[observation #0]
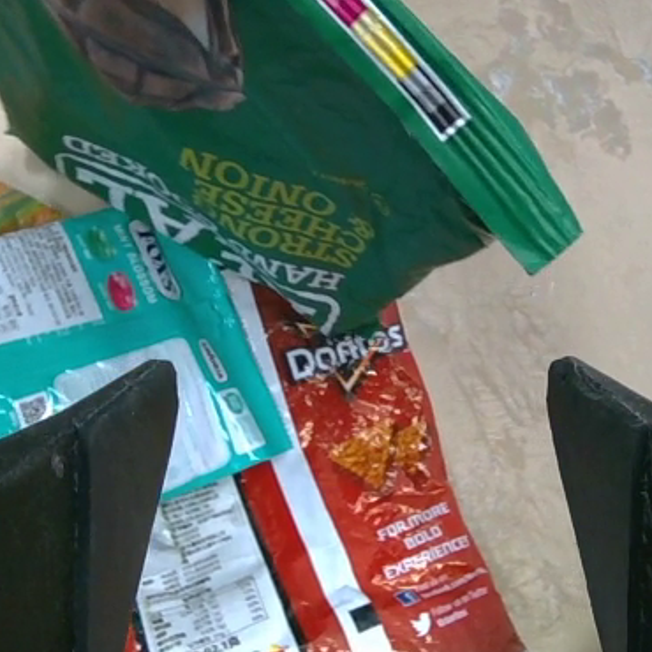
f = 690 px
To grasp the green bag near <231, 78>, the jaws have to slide left.
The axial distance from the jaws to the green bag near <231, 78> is 81 millimetres.
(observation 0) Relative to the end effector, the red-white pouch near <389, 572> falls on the right.
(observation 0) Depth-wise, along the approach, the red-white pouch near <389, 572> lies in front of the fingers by 12 millimetres.
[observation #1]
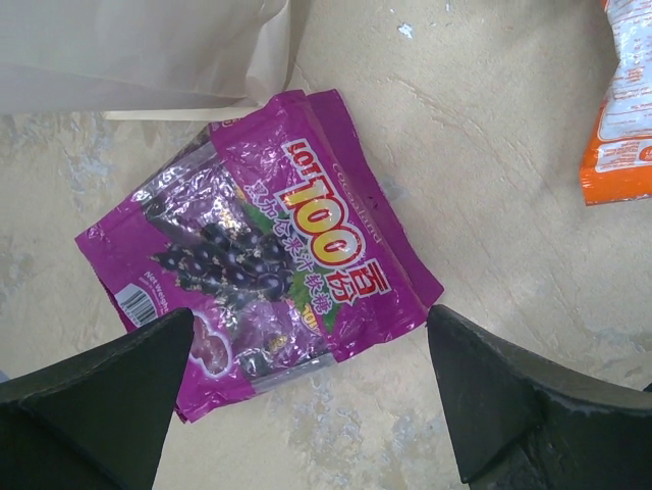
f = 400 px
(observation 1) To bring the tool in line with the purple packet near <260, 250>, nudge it left.
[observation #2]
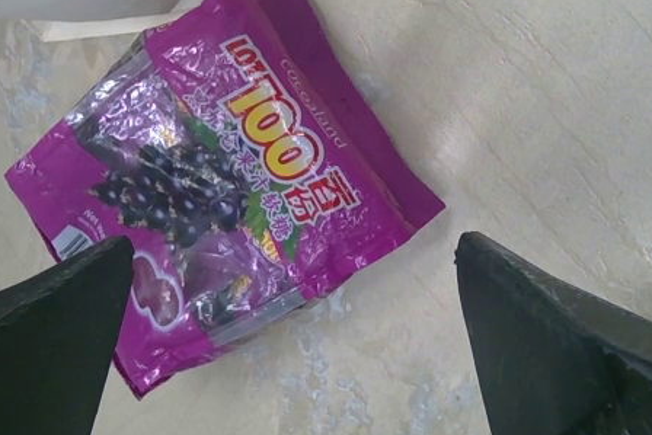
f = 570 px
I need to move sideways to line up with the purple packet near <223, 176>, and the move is 34 millimetres to the left.
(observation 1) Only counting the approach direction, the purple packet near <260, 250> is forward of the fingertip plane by 53 millimetres.
